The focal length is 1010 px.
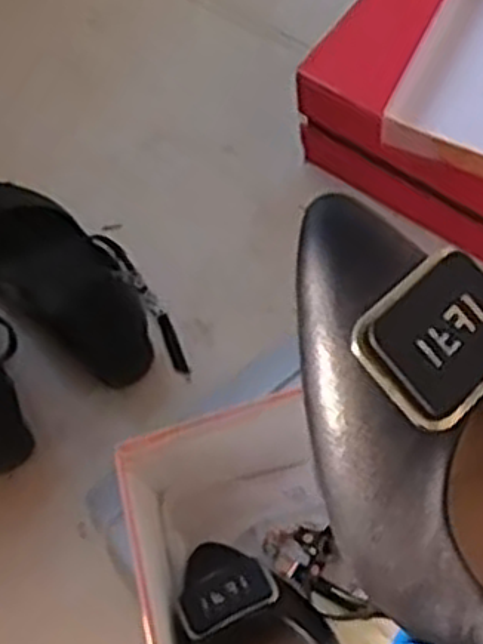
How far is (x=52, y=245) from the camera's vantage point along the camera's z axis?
0.811m

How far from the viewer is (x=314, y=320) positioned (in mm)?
303

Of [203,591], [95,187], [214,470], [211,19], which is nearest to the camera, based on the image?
[203,591]

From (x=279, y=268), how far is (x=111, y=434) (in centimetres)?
18.2

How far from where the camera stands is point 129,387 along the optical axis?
2.567 feet

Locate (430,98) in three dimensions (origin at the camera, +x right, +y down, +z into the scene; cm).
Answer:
(13.8, -16.1, 75.2)

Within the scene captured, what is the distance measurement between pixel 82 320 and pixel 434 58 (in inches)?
12.61

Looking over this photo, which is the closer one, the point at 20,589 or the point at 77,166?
the point at 20,589

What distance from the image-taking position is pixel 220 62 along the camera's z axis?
93.3 centimetres

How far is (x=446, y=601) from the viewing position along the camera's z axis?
0.287m

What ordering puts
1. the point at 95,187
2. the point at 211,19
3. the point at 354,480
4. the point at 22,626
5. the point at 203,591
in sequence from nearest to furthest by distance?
the point at 354,480, the point at 203,591, the point at 22,626, the point at 95,187, the point at 211,19

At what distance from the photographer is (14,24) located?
97.0 centimetres

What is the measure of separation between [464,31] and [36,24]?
0.407 m

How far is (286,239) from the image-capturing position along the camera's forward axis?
81.0 cm

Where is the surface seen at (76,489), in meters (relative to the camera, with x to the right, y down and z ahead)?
(-0.123, 0.125, 0.751)

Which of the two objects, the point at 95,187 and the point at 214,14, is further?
the point at 214,14

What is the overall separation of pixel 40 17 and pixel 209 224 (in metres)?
0.280

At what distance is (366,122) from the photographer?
752 millimetres

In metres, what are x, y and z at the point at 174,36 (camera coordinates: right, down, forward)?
(-0.058, -0.251, 0.947)

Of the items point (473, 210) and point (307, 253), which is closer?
point (307, 253)

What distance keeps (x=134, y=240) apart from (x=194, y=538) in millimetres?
304

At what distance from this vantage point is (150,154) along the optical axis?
34.59 inches

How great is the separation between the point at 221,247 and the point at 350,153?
126 millimetres
